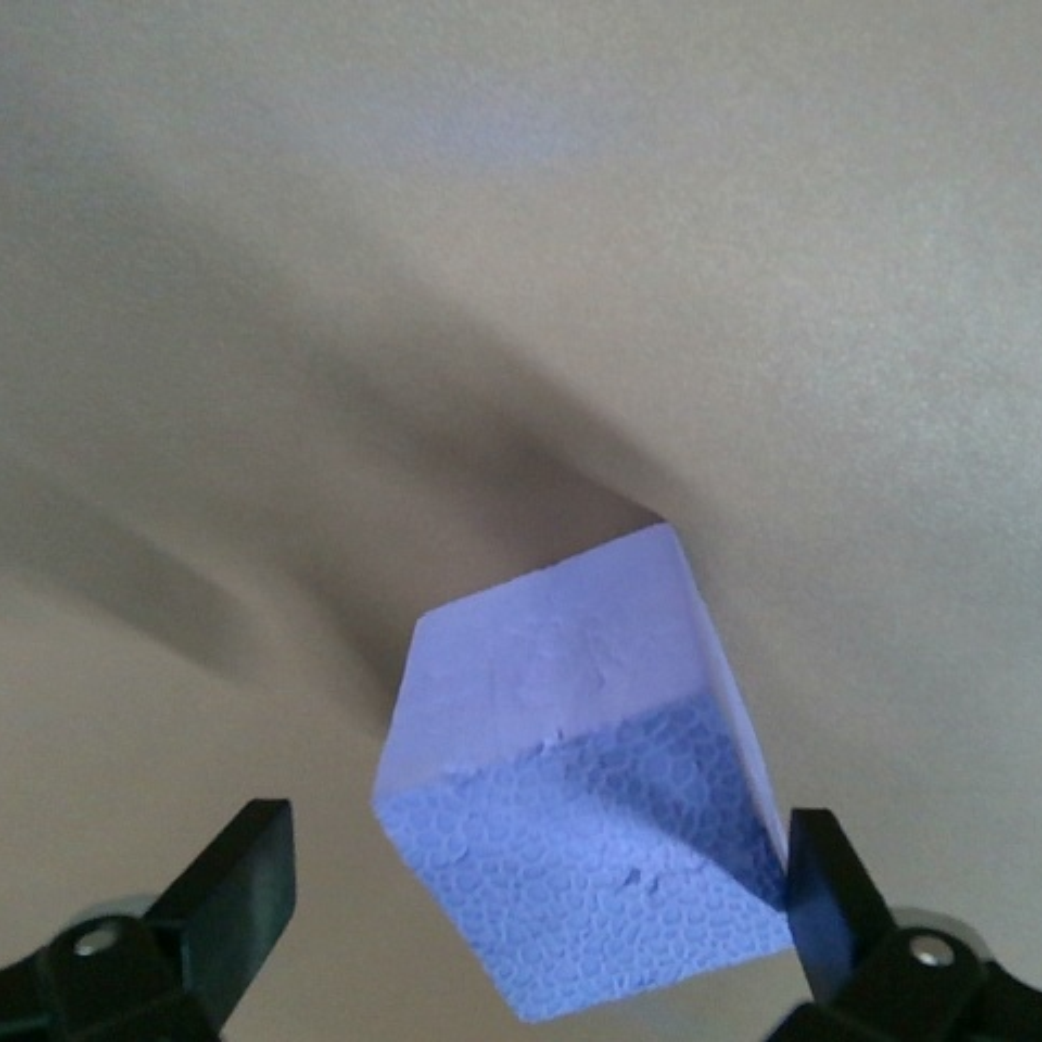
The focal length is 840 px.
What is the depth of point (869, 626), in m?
0.189
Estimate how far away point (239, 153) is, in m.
0.145
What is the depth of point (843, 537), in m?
0.180
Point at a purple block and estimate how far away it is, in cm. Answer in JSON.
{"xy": [576, 797], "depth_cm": 13.3}
